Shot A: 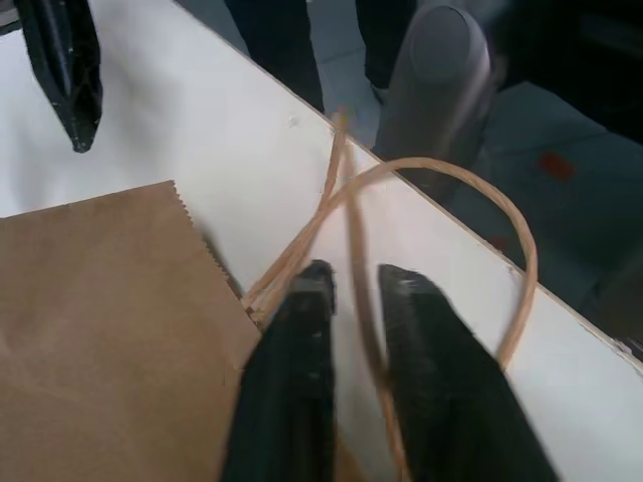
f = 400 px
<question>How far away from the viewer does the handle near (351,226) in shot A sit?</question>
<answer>15.6 cm</answer>
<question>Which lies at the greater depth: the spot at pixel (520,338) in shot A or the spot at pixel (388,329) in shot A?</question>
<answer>the spot at pixel (520,338) in shot A</answer>
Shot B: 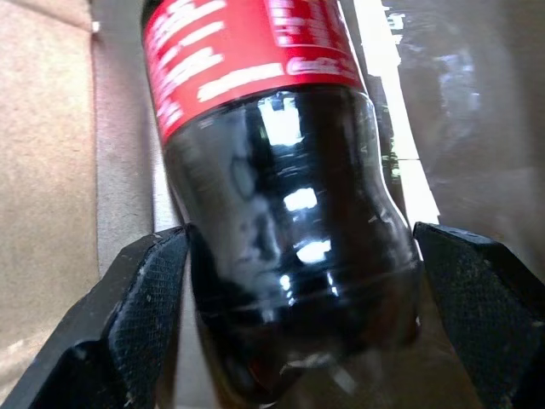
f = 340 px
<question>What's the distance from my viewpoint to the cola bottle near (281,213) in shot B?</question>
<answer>8.1 cm</answer>
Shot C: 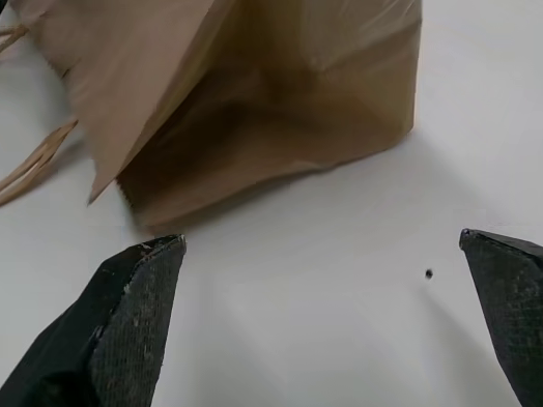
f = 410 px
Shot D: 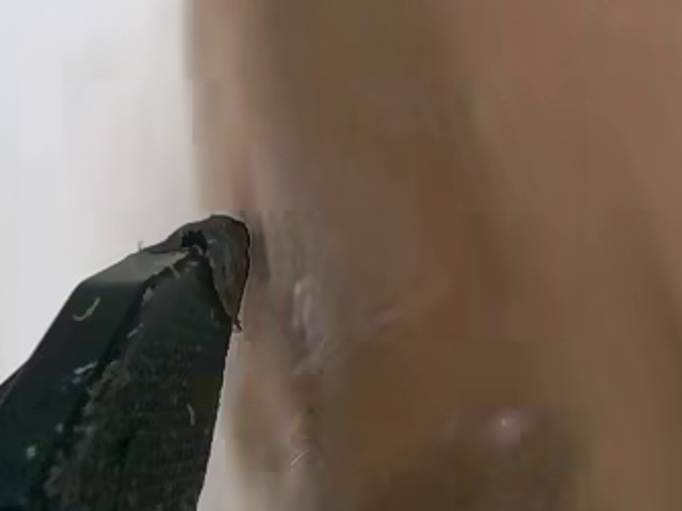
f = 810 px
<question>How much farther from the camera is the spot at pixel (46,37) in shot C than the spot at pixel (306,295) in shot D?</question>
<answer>9.9 cm</answer>
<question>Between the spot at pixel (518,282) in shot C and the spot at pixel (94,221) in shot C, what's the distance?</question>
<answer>14.6 cm</answer>
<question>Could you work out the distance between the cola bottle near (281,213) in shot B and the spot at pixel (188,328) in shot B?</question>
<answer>5.1 cm</answer>
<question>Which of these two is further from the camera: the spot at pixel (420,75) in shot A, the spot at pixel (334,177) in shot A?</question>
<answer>the spot at pixel (420,75) in shot A</answer>
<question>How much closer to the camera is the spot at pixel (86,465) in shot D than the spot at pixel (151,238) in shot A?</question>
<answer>6.7 cm</answer>
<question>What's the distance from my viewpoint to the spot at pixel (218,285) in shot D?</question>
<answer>9.7 cm</answer>
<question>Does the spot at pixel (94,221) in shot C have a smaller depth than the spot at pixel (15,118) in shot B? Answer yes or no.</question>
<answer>no</answer>
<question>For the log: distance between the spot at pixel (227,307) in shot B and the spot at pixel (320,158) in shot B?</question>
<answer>4.4 cm</answer>
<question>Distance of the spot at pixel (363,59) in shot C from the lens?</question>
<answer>14.7 cm</answer>
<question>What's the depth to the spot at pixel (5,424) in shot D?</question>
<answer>6.7 cm</answer>
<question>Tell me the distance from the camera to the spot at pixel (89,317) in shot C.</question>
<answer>6.4 cm</answer>
